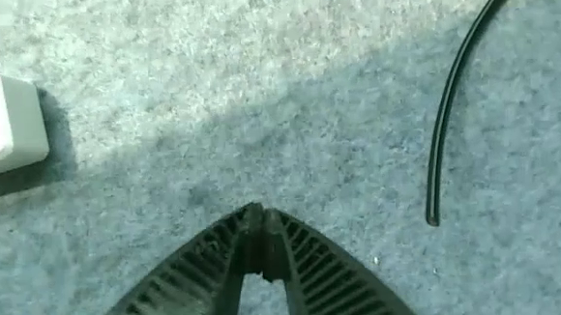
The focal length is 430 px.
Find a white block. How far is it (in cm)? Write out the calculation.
Pixel: (8, 131)
Edges: (13, 78), (13, 169)
Size in pixels = 169 - 78 = 91 px
True size ~ 3.0 cm
Distance = focal length * true size / size in pixels = 430 * 3.0 / 91 = 14.2 cm
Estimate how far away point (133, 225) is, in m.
0.15
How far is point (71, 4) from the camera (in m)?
0.16
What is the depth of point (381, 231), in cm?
14.8
